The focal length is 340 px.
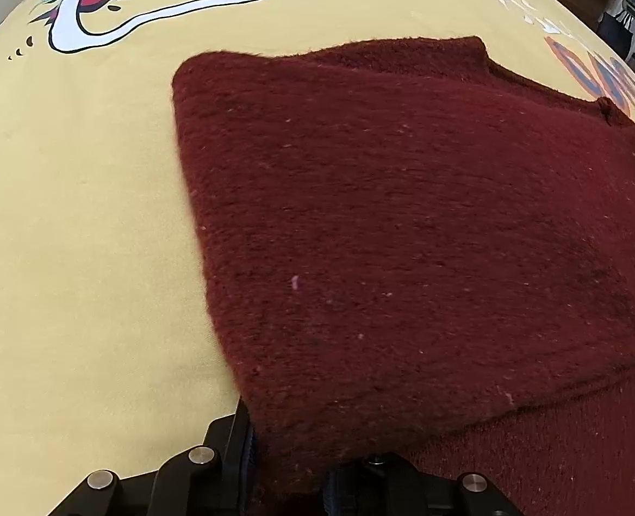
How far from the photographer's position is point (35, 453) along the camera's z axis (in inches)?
3.43

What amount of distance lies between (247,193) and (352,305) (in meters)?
0.05

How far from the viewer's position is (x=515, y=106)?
14.9cm

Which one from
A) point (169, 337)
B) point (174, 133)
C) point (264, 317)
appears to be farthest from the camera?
point (174, 133)

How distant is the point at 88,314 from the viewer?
11.1 cm

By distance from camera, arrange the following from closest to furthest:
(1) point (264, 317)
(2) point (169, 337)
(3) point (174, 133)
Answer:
(1) point (264, 317) < (2) point (169, 337) < (3) point (174, 133)

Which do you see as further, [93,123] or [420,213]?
[93,123]

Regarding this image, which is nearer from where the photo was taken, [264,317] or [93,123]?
[264,317]

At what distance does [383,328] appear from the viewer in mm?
91

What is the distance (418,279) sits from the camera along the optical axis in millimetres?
100

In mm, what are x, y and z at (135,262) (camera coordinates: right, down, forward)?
(-72, 0, 121)

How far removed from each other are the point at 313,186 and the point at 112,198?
92 millimetres

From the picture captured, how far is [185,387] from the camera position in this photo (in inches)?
4.16

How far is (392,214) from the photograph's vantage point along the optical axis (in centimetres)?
10.9

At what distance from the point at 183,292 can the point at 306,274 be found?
0.169 feet

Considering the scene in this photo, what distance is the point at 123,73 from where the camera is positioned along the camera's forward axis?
168 millimetres

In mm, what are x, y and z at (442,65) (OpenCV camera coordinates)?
(70, -107, 155)

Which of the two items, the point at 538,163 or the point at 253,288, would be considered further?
the point at 538,163

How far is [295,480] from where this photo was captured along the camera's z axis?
0.250 ft

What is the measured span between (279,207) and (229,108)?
49 mm

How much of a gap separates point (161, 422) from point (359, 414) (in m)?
0.07

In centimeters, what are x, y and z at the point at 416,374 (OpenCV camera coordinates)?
(2.8, 3.1, 8.6)

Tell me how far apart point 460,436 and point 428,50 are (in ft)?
0.61
